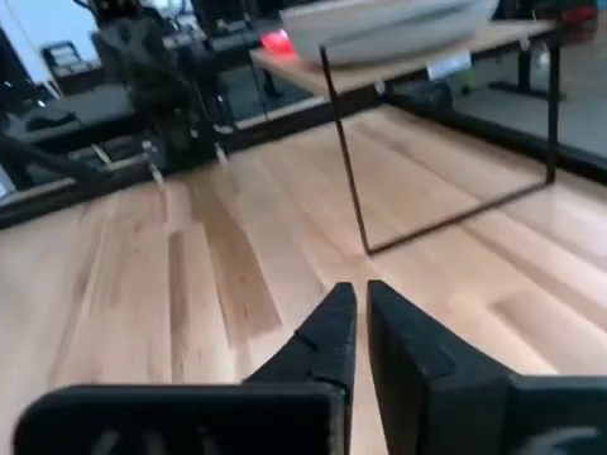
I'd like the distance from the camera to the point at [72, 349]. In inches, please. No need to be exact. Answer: 14 in
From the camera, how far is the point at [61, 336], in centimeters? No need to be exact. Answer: 38 cm
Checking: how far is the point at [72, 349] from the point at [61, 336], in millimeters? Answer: 29 mm
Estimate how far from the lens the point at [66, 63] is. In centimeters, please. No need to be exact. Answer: 48 cm
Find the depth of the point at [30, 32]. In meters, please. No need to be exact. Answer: 2.37 m
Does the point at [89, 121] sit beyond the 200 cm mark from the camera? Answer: no
